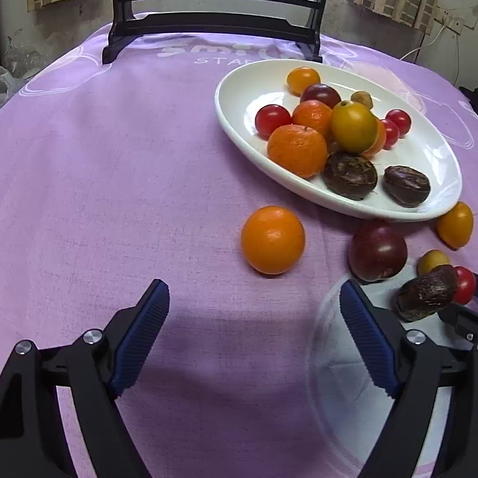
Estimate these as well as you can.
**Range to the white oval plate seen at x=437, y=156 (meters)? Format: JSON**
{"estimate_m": 0.239}

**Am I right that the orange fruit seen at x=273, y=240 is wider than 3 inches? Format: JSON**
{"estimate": false}

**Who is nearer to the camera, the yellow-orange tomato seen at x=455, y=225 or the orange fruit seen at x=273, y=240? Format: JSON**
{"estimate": "orange fruit"}

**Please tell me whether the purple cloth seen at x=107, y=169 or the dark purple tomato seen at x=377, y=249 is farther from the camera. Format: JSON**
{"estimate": "purple cloth"}

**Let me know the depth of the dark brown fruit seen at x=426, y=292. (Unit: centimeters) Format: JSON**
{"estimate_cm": 12.6}

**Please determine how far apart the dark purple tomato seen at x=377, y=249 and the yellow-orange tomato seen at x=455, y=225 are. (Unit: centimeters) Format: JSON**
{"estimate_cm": 10.1}

